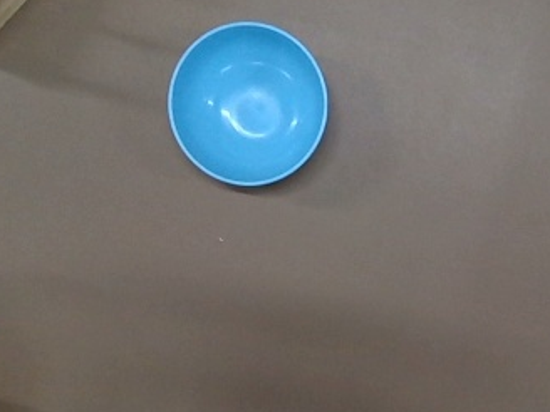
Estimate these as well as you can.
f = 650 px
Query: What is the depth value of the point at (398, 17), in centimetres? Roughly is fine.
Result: Its depth is about 58 centimetres.
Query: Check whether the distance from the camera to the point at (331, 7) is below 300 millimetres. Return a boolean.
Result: False
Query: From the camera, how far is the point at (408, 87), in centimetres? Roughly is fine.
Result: It's 59 centimetres away.
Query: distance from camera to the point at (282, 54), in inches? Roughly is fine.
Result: 23 inches, roughly.
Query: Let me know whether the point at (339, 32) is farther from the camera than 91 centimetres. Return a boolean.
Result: False
